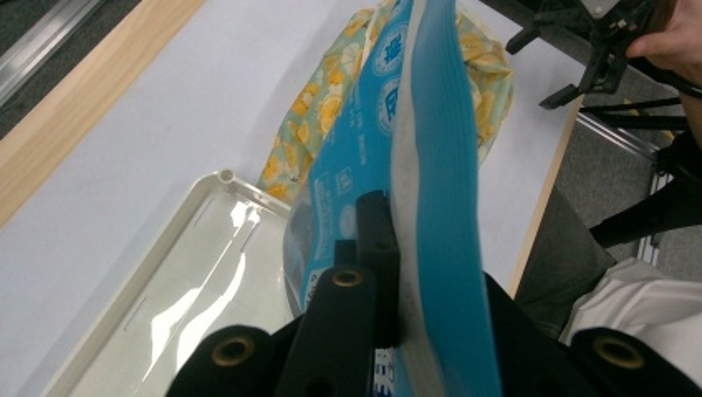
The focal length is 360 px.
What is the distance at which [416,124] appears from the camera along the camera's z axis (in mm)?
82

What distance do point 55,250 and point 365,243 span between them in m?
0.40

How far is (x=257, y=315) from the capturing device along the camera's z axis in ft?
1.23

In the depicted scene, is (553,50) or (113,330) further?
(553,50)

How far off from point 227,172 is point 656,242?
1650mm

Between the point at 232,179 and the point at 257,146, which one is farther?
the point at 257,146

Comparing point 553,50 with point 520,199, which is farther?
point 553,50

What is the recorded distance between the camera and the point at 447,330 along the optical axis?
67mm

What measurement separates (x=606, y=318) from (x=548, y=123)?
0.29 m

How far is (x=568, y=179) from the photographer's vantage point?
136.1 centimetres

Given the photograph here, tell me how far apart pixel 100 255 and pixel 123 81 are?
0.654 feet

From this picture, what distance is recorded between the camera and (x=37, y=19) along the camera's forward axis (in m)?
1.04

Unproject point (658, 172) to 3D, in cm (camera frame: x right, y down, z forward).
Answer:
(124.9, -10.6, 145.0)

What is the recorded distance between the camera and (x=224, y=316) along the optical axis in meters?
0.37

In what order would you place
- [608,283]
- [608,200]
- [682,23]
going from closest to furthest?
[682,23]
[608,283]
[608,200]

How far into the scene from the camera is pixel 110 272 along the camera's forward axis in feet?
1.17

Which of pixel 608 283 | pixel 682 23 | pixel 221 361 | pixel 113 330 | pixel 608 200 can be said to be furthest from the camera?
pixel 608 200

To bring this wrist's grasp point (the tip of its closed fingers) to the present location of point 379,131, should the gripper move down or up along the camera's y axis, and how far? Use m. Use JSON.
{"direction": "up", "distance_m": 0.031}

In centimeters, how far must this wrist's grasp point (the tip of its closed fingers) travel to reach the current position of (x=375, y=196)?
0.9

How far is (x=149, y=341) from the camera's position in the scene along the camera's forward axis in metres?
0.35

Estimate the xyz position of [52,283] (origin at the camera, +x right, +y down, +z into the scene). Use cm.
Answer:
(-28.8, 8.2, 34.3)

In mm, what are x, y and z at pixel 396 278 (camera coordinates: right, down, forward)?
(10, 18, 83)

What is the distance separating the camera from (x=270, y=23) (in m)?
0.46

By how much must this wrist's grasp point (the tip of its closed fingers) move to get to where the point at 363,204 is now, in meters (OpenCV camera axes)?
(-0.006, -0.006, -0.006)

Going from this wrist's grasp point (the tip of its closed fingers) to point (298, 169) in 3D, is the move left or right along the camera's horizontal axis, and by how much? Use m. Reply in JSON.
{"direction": "left", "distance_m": 0.067}

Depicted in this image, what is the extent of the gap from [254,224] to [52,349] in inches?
8.45

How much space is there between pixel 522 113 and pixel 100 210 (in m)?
0.54
